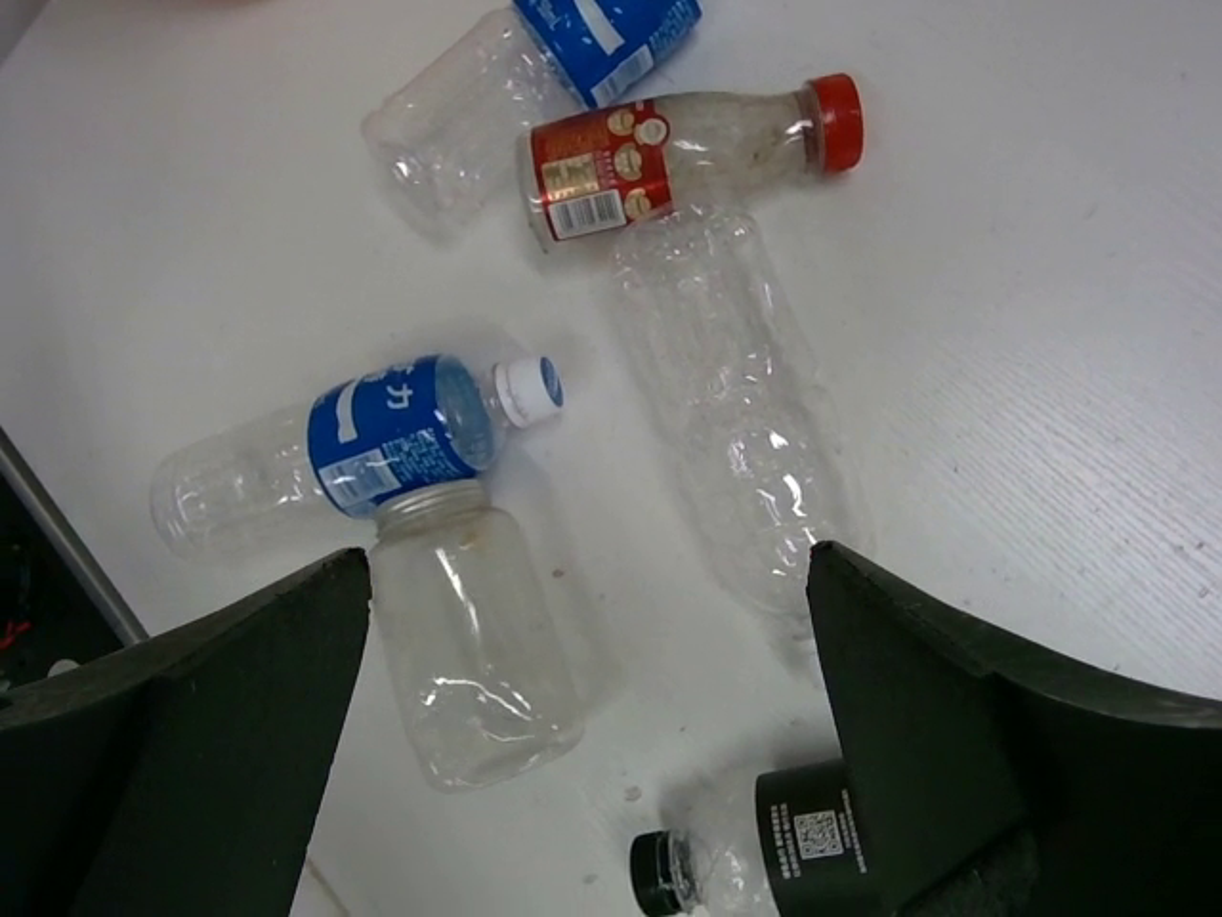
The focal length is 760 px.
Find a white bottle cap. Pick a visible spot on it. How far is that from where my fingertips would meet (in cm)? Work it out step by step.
Where the fingertips would meet: at (588, 561), depth ≈ 14.9 cm
White bottle cap: at (527, 383), depth ≈ 33.4 cm
Forward = object depth − fingertip depth = 33.4 − 14.9 = 18.5 cm
Right of the fingertips ≈ -3.3 cm
Down from the fingertips ≈ -5.5 cm
Total distance = √(forward² + right² + down²) = √(18.5² + (-3.3)² + (-5.5)²) = 19.6 cm
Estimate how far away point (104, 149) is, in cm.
47.7
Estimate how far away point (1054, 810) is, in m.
0.07
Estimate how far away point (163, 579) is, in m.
0.43
